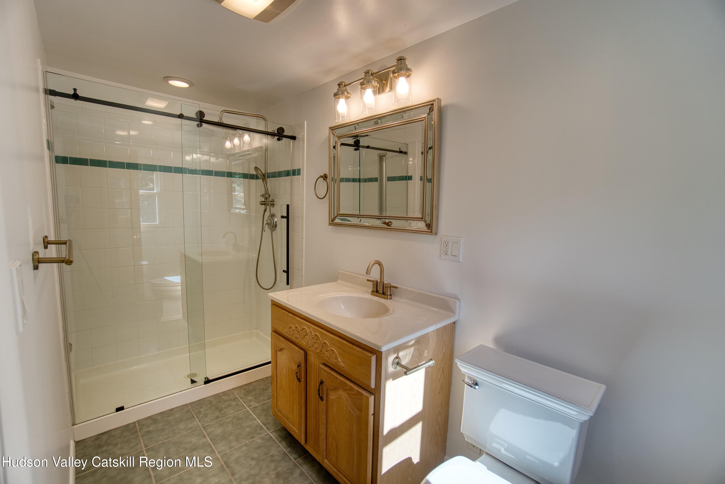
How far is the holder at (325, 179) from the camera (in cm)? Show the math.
Opposite edges: (321, 174), (321, 199)
Actual size ≈ 18.5 cm
Size in the image = 199 − 174 = 25 px
Focal length ≈ 300 px
Distance from the camera = focal length × actual size ÷ size in the image = 300 × 18.5 ÷ 25 = 222.0 cm
